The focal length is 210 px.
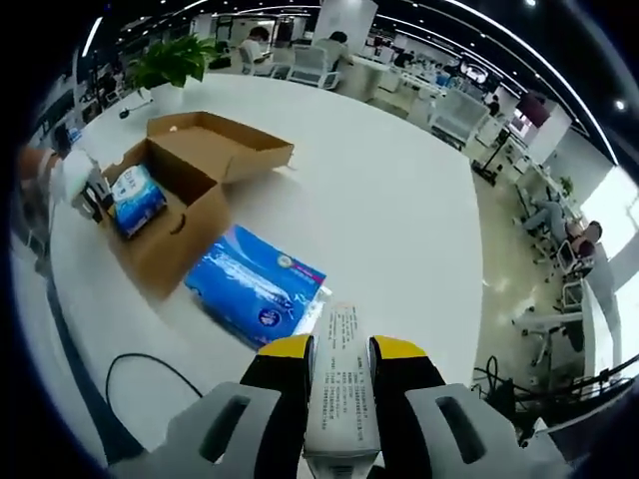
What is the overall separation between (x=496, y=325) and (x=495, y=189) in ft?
8.521

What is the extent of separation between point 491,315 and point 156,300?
2.094 metres

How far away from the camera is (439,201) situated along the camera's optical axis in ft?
1.507

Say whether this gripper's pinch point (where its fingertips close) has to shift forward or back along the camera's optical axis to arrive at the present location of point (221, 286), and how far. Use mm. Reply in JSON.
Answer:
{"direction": "forward", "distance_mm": 59}

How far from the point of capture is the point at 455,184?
1.760 feet

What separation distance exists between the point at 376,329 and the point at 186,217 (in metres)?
0.276

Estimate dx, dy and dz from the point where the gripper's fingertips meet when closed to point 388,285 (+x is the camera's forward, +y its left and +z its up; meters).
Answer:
(0.175, -0.072, -0.008)

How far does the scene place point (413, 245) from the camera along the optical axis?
358mm

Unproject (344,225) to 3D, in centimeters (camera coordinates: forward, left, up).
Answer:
(34.9, -2.0, 3.0)

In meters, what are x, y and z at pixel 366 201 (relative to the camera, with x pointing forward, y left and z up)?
(0.395, -0.065, 0.081)

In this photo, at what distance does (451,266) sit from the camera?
353mm

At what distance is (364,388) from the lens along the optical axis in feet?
0.228

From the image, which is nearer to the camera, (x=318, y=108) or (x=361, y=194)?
(x=361, y=194)

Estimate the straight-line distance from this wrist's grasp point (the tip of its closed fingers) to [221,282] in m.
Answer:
0.139

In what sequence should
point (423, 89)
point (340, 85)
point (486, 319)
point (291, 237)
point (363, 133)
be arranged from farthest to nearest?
point (340, 85), point (423, 89), point (486, 319), point (363, 133), point (291, 237)

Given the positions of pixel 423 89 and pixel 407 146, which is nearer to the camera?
pixel 407 146

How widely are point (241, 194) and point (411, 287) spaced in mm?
326

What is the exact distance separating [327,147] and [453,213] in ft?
1.135

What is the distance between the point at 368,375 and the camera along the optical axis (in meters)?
0.075

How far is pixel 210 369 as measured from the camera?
0.188 metres

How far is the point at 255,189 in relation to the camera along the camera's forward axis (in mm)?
352

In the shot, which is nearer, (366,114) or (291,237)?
(291,237)

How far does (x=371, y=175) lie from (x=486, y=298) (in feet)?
5.796

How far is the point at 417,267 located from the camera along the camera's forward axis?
33.3 cm

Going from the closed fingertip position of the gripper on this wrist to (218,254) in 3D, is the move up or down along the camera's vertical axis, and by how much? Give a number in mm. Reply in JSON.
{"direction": "up", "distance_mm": 43}

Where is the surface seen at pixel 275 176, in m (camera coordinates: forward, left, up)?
(0.380, 0.111, 0.129)

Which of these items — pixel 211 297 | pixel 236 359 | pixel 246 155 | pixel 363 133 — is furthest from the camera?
pixel 363 133
